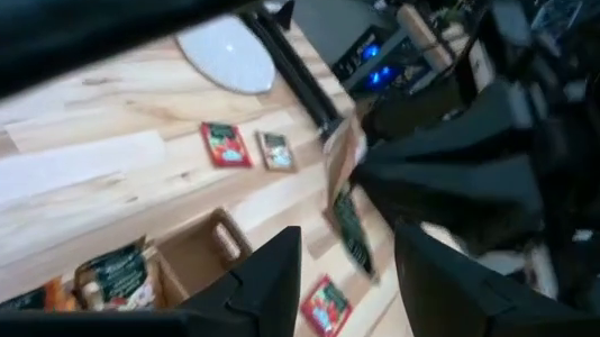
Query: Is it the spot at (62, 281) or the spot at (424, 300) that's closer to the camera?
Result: the spot at (424, 300)
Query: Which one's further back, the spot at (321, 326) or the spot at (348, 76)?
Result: the spot at (348, 76)
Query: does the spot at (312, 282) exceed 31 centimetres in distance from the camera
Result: yes
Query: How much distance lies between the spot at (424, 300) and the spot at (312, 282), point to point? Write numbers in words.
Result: forty-four centimetres
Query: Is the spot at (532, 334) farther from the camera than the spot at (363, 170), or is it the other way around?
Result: the spot at (363, 170)
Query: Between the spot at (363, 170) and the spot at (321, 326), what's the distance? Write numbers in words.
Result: thirty-seven centimetres
